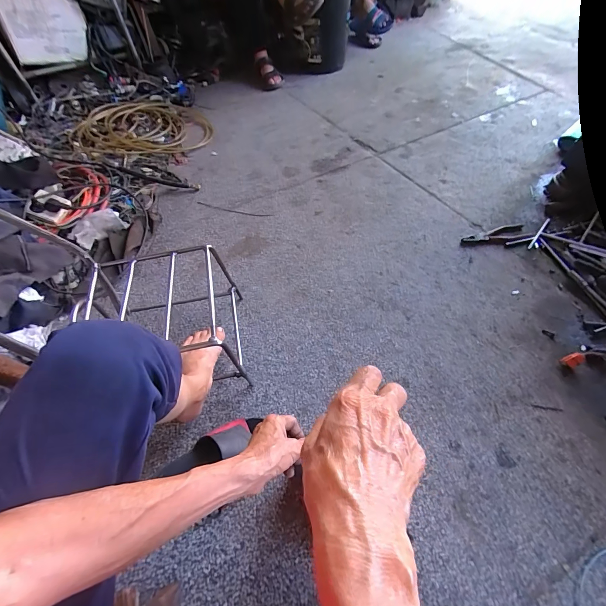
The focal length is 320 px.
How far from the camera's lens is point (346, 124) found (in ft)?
4.648

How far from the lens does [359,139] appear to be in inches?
49.74

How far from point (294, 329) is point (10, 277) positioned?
2.191ft

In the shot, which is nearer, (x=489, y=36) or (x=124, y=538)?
(x=124, y=538)

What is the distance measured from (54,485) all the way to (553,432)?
775mm

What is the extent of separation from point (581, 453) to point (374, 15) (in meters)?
2.254

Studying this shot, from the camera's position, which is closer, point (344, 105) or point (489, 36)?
point (344, 105)

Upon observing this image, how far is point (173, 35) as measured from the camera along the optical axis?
1.411m

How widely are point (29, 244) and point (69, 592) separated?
84.5cm

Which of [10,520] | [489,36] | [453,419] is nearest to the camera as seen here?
[10,520]

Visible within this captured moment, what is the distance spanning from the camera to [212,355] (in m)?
0.648

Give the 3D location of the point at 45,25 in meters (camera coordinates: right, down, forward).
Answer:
(-0.924, -0.996, 1.132)

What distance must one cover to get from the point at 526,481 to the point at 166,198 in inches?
46.89

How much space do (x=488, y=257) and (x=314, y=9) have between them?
1.274 metres

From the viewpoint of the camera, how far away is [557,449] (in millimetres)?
593

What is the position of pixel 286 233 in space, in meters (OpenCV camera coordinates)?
(-0.052, -0.214, 0.971)

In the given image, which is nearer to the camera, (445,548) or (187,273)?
(445,548)

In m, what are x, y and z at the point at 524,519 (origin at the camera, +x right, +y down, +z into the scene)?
(0.374, 0.365, 0.533)

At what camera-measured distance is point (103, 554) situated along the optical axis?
0.803 ft

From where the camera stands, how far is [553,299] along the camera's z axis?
0.786 metres

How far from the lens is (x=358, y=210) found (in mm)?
1007

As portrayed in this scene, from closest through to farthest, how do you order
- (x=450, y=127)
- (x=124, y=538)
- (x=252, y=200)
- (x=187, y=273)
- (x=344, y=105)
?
(x=124, y=538) → (x=187, y=273) → (x=252, y=200) → (x=450, y=127) → (x=344, y=105)

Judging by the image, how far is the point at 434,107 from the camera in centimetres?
138.7
